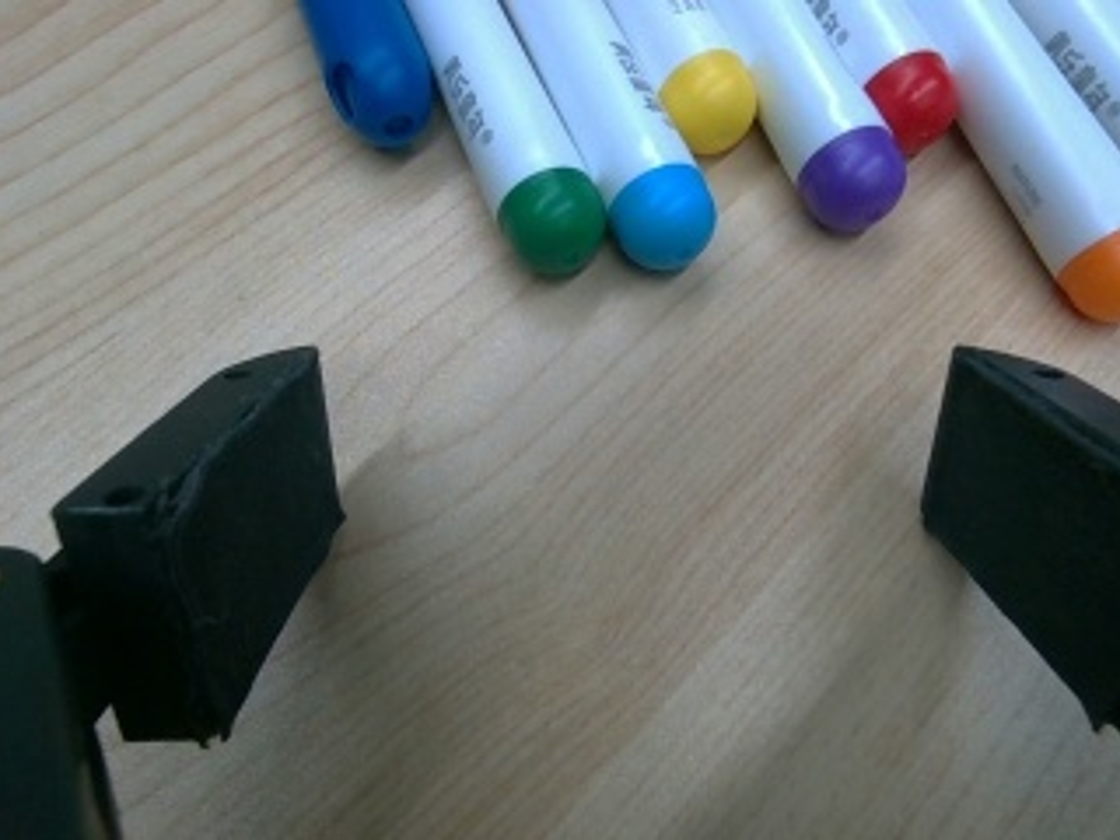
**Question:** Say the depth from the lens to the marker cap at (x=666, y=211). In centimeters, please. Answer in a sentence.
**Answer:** The estimated depth of the marker cap at (x=666, y=211) from the camera is 10.6 cm.

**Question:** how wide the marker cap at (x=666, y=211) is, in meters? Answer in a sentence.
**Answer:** The width of the marker cap at (x=666, y=211) is 0.014 m.

